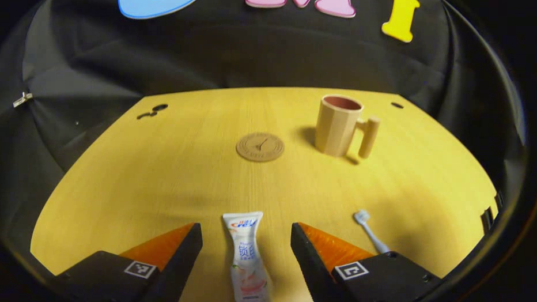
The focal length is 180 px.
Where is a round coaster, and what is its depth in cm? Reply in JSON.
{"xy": [260, 146], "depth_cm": 36.0}
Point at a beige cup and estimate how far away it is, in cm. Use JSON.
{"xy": [338, 124], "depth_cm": 28.4}
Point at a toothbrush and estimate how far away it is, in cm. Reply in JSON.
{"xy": [370, 230], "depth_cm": 18.4}
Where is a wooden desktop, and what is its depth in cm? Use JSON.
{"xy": [139, 182], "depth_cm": 28.4}
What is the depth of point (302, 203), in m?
0.244
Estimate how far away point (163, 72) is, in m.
0.552
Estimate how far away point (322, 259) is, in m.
0.085
